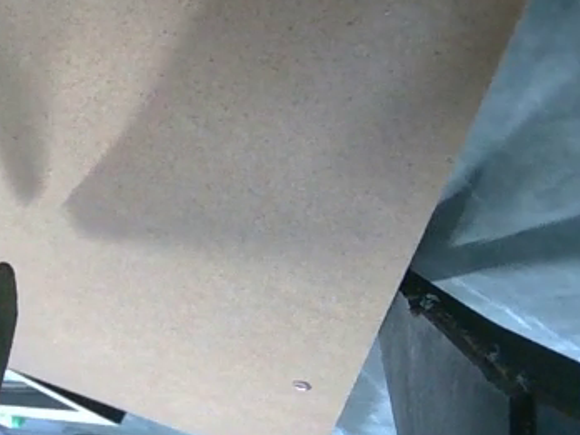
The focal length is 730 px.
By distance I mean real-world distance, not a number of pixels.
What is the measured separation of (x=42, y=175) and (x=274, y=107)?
62 millimetres

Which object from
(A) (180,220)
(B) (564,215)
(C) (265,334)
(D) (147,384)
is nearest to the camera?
(B) (564,215)

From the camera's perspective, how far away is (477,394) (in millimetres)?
92

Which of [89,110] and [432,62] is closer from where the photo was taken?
[432,62]

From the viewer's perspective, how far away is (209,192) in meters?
0.13

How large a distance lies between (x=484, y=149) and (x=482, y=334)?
0.086 ft

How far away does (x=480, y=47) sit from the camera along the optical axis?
0.08m

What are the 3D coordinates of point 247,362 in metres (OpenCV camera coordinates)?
(-0.012, 0.038, 0.194)

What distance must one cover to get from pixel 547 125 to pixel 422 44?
2.3 cm

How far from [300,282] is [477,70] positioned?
69 mm

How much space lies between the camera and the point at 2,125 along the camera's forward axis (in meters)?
0.13

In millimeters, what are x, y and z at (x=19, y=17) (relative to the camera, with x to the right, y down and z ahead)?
(-40, -30, 103)

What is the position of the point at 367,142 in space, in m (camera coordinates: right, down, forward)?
(0.011, -0.011, 0.104)

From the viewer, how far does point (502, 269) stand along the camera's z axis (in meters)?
0.13

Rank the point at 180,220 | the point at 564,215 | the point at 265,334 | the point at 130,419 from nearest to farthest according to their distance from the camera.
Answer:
the point at 564,215
the point at 180,220
the point at 265,334
the point at 130,419

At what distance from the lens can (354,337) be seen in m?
0.16

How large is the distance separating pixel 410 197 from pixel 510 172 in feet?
0.05

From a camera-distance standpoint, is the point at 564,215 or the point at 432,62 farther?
the point at 564,215

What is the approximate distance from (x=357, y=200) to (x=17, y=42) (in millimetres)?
59

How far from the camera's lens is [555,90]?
9.2 centimetres

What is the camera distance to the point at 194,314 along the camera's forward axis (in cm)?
17.7

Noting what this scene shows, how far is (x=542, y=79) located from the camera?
91mm

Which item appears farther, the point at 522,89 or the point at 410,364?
the point at 410,364
